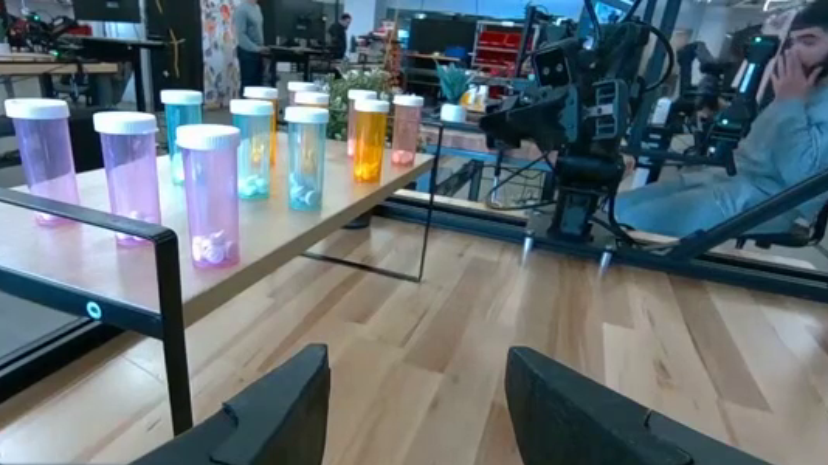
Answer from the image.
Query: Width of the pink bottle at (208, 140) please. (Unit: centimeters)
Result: 2.2 cm
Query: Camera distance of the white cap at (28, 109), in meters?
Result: It's about 0.241 m away.
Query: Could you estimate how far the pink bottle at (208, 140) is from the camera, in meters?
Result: About 0.208 m.
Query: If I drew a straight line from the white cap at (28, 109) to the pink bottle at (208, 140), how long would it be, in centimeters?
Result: 10.7 cm or so.
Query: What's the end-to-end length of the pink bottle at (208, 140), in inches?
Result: It's about 2.5 in long.
